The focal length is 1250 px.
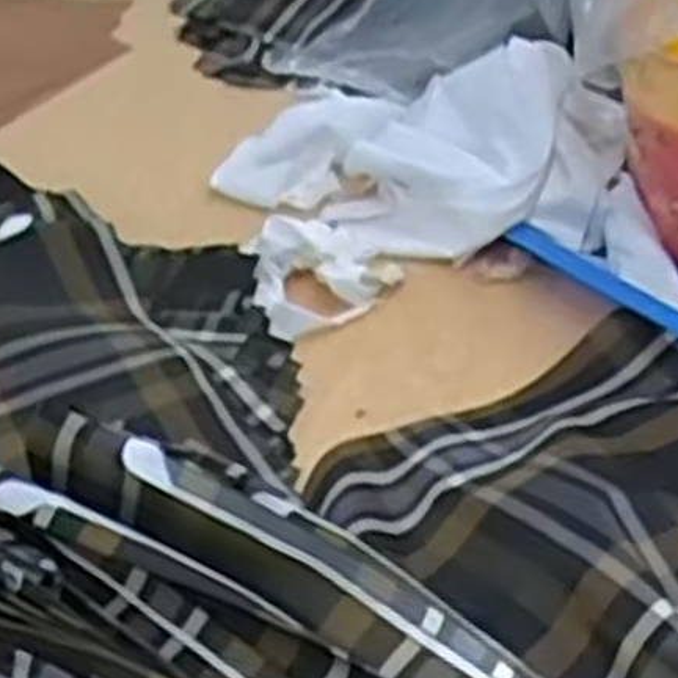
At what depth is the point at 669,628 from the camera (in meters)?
0.408

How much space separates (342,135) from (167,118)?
135 mm

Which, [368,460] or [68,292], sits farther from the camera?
[68,292]

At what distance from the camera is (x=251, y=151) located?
718mm

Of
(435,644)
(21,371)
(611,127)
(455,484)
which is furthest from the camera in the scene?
(611,127)

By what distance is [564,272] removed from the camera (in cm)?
61.2

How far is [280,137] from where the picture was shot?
2.353ft

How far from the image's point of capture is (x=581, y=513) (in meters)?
0.450

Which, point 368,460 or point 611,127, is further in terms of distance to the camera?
point 611,127

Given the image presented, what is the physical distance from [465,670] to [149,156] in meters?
0.442

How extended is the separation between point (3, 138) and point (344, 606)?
487 mm

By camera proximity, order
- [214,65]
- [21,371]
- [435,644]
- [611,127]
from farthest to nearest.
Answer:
[214,65] > [611,127] > [21,371] > [435,644]

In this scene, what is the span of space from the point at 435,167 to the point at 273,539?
10.86 inches

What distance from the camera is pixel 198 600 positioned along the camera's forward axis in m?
0.408

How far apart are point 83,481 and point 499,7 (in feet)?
1.133

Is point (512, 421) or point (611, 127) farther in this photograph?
point (611, 127)

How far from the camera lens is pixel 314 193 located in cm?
70.8

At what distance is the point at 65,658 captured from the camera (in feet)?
1.243

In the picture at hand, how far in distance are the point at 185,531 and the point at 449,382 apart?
0.186 meters

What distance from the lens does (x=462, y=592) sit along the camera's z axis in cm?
45.4

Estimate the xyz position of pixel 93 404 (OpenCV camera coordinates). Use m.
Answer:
(-0.106, 0.027, 0.565)

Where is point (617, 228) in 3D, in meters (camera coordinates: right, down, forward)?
(0.138, -0.054, 0.608)

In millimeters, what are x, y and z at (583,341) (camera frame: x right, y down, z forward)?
(113, 1, 576)
